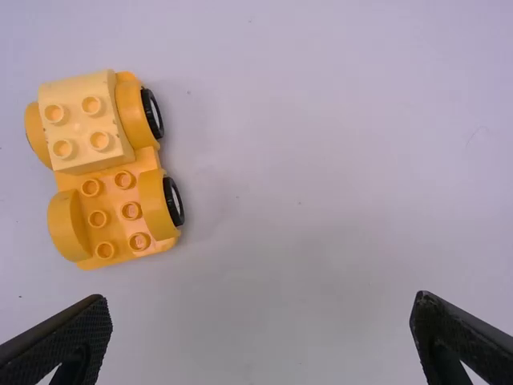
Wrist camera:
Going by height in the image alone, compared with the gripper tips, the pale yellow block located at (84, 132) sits higher.
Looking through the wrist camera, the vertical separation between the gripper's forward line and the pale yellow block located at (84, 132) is 4 centimeters up.
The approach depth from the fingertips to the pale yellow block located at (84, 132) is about 7 centimeters.
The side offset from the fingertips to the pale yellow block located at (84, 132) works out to 8 centimeters left.
